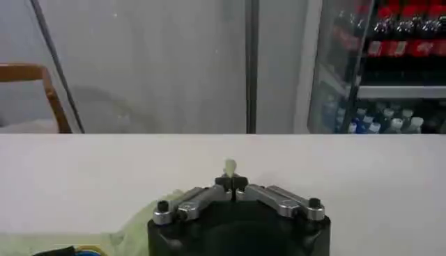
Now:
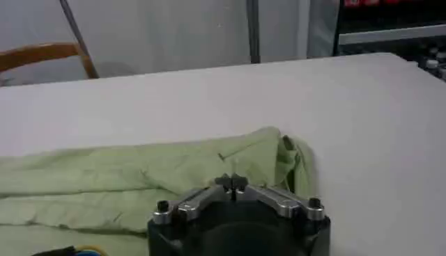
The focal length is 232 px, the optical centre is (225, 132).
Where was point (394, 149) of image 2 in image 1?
out of view
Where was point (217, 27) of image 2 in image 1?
[210, 60]
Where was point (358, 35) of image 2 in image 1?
[378, 89]
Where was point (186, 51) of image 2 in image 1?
[174, 82]
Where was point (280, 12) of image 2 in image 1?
[281, 50]
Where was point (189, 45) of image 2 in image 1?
[179, 76]
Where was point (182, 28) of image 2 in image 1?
[172, 58]
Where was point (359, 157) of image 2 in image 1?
out of view
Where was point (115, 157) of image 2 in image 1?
out of view
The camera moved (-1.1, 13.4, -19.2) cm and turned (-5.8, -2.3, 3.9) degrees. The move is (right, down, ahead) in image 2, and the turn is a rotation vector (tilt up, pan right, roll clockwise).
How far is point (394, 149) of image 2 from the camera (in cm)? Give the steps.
In image 1: out of view, so can't triangulate
Depth: about 29.1 cm
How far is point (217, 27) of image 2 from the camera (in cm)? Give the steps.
In image 1: (210, 60)
Lens distortion: small
Without the rotation = (210, 60) rotated by (5.8, 2.3, -3.9) degrees = (213, 34)
Disparity in y = 34 - 27 = 7 px, too small to triangulate
Depth: about 151.6 cm
